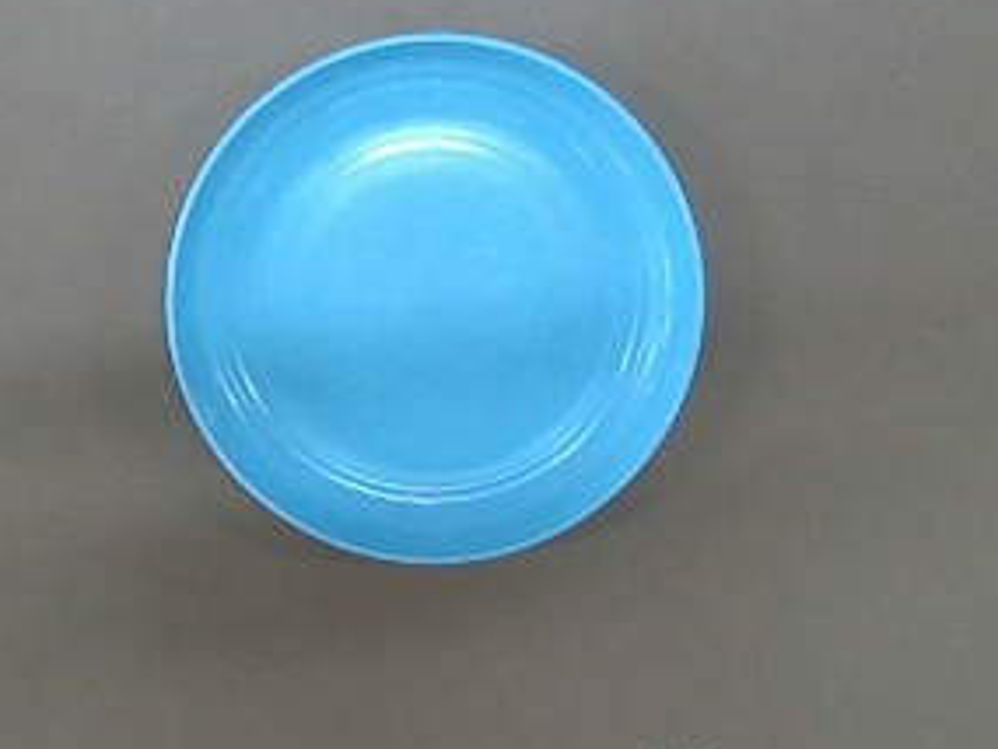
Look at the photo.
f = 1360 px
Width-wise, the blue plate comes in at 195 mm.
